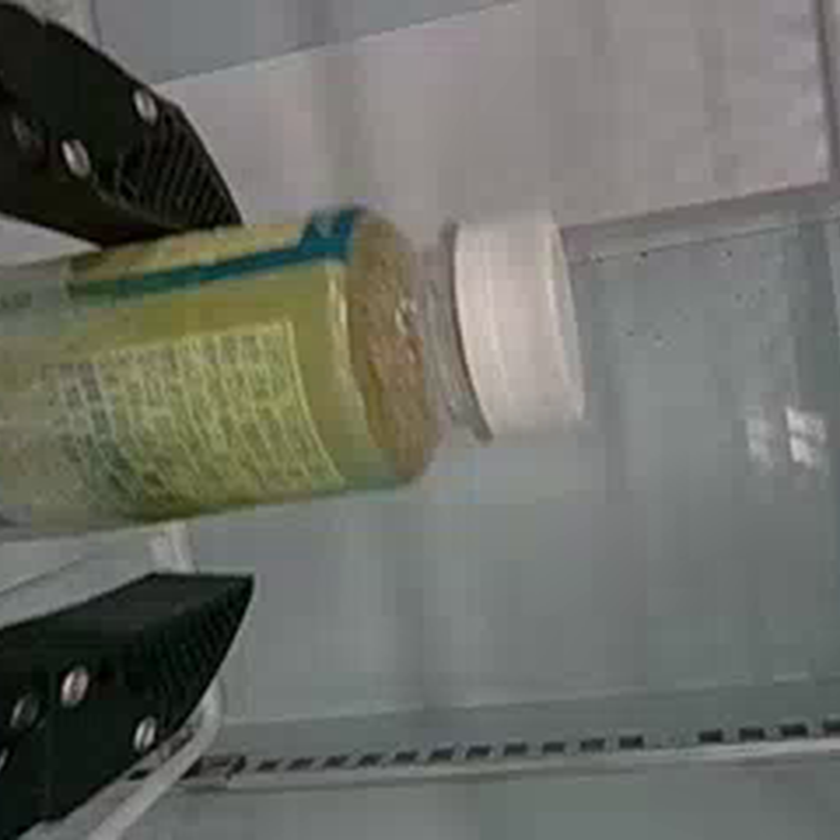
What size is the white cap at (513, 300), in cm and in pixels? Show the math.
Actual span ≈ 3.8 cm
Edge pixels: (501, 218), (534, 429)
Span in the image = sqrt((534 - 501)^2 + (429 - 218)^2) = 214 px
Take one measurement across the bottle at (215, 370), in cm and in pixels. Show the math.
Actual span ≈ 5.0 cm
Edge pixels: (196, 234), (235, 504)
Span in the image = sqrt((235 - 196)^2 + (504 - 234)^2) = 273 px
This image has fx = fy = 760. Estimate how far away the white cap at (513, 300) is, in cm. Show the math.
Distance from the camera = focal length * actual span / span in the image = 760 * 3.8 / 214 = 13.5 cm
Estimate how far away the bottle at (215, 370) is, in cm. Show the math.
Distance from the camera = focal length * actual span / span in the image = 760 * 5.0 / 273 = 13.9 cm
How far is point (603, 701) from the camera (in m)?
0.304
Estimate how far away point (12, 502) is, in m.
0.143
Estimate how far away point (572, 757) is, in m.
0.269
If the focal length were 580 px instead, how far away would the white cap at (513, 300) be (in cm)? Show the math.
Distance from the camera = focal length * actual span / span in the image = 580 * 3.8 / 214 = 10.3 cm
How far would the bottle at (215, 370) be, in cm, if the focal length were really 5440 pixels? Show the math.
Distance from the camera = focal length * actual span / span in the image = 5440 * 5.0 / 273 = 99.6 cm
